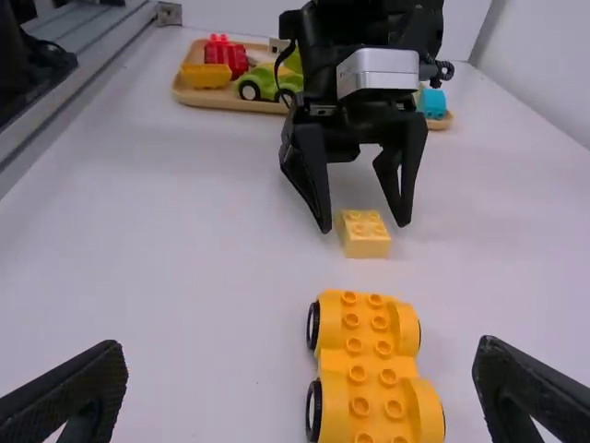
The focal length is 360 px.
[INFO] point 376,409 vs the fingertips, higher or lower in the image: lower
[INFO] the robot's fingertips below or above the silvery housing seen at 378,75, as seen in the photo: below
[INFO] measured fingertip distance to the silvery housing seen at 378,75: 18 cm
